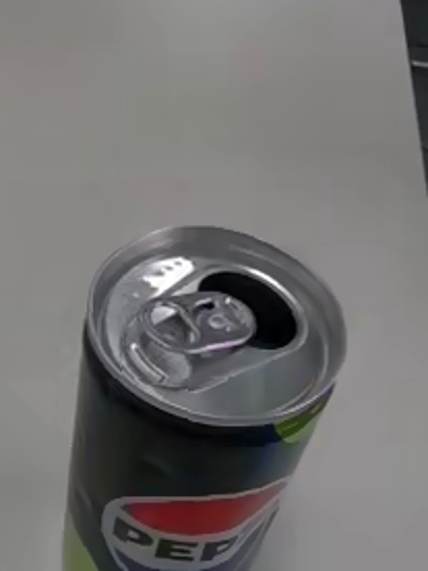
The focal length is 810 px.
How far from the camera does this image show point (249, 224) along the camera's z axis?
347 millimetres

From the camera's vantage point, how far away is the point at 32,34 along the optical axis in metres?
0.43

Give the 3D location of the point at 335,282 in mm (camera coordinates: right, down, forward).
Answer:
(50, -1, 330)

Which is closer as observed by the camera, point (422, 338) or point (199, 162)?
point (422, 338)

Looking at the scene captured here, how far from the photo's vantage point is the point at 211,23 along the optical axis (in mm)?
472

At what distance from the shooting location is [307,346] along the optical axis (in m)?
0.16

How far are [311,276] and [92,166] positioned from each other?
0.20m

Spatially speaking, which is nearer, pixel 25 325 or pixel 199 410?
pixel 199 410

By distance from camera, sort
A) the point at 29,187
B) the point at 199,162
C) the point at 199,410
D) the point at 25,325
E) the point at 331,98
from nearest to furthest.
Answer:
1. the point at 199,410
2. the point at 25,325
3. the point at 29,187
4. the point at 199,162
5. the point at 331,98

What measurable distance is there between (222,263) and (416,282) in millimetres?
187

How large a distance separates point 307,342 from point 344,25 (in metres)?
0.38

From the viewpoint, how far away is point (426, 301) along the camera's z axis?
332 millimetres

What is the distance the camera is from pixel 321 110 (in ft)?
1.40

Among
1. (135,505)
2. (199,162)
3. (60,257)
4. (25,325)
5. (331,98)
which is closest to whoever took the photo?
(135,505)

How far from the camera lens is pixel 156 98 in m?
0.41

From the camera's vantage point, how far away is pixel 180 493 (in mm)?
158

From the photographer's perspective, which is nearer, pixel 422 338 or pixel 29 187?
pixel 422 338

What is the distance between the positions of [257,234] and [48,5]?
205 mm

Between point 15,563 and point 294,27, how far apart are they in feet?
1.19

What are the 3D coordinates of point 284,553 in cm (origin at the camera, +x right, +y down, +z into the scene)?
(2.1, 8.0, 23.8)

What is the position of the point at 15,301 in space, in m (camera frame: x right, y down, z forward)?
(-0.071, 0.006, 0.293)

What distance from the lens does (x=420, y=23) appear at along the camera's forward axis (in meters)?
2.42

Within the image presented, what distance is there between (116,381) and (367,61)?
37.2 cm
